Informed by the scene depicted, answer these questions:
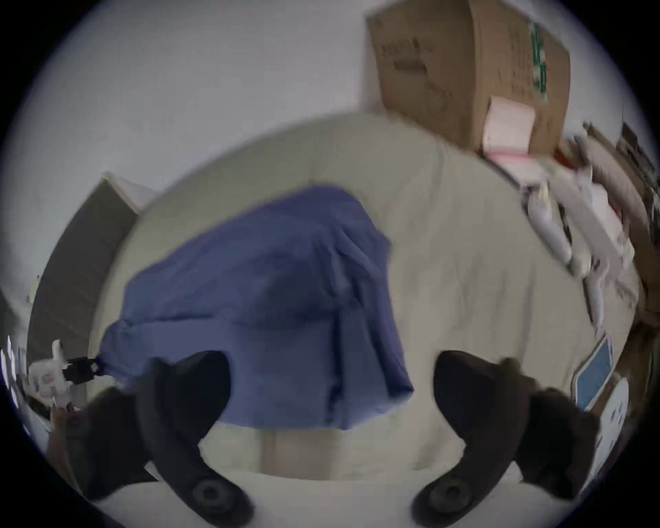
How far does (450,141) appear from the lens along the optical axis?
15.50 inches

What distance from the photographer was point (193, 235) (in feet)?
1.222

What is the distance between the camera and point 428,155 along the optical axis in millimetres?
364

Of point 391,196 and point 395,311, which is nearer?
point 395,311

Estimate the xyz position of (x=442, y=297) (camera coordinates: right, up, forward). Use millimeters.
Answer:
(130, -39, 199)

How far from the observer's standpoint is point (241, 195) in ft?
1.343

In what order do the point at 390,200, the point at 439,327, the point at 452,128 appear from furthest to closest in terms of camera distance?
the point at 452,128
the point at 390,200
the point at 439,327

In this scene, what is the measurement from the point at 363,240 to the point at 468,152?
0.400 metres

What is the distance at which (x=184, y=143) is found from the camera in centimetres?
65.5

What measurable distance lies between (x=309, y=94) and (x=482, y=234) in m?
0.869

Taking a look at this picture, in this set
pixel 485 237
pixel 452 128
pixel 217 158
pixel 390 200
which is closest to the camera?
pixel 485 237

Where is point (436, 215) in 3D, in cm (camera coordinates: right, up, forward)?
(16.3, 7.5, 26.5)

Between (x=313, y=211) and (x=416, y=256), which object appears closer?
(x=416, y=256)

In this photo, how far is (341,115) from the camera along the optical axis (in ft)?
2.098

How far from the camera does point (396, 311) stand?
0.666 ft

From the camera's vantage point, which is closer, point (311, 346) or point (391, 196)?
point (311, 346)

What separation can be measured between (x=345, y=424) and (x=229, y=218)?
40.0cm

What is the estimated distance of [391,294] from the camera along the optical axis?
0.216m

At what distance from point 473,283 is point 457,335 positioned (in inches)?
2.78

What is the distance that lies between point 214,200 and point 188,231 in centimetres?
10.7

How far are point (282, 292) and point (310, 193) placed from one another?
19.5cm

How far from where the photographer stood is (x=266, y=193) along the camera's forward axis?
0.385 metres

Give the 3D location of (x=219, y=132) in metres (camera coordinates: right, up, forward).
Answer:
(-0.515, 0.615, 0.677)
